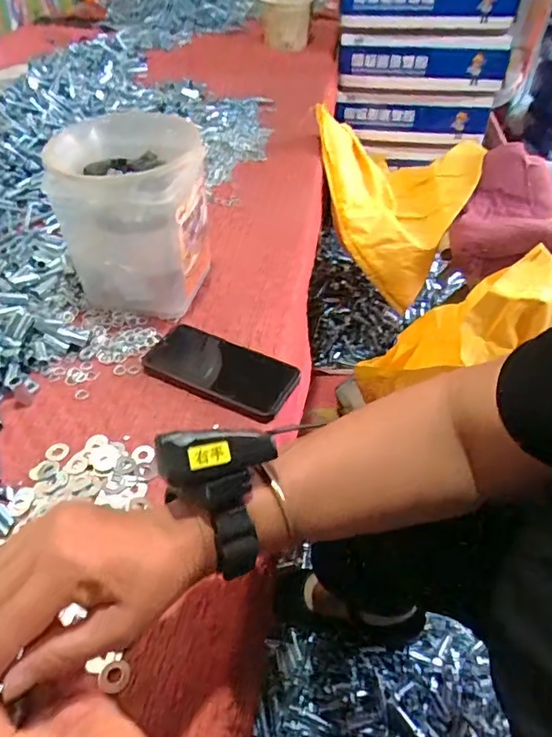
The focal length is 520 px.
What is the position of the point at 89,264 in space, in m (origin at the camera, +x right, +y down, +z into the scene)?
(-0.223, -0.125, 0.623)

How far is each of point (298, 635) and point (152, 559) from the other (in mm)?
560

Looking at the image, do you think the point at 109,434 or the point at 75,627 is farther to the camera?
the point at 109,434

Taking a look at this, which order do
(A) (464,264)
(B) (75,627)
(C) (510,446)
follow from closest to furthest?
(B) (75,627) < (C) (510,446) < (A) (464,264)

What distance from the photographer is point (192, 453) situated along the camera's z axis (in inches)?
12.00

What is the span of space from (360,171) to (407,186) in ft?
0.712

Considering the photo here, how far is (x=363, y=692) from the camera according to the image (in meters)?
0.683

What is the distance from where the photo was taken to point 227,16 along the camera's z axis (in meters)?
1.558

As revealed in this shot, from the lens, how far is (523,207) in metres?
1.060

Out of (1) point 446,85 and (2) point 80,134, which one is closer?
(2) point 80,134

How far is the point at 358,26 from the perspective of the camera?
51.03 inches

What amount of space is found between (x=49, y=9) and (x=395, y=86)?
1134 mm

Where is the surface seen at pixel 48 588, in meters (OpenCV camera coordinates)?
(-0.113, 0.109, 0.258)

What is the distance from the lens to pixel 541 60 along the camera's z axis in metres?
2.009

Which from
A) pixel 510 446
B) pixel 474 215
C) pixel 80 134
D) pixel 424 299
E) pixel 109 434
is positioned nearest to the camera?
pixel 510 446

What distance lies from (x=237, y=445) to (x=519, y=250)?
79.5 cm

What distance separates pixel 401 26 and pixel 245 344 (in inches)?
44.69

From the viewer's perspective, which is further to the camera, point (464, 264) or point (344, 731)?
point (464, 264)

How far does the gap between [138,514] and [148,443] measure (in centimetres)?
20.4

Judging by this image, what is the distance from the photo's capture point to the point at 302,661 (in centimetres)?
71.7

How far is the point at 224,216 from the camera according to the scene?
81.4cm

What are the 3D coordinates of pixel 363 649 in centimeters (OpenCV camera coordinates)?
(12.3, 39.7, 73.7)

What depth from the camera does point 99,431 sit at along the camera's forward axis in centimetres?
53.6
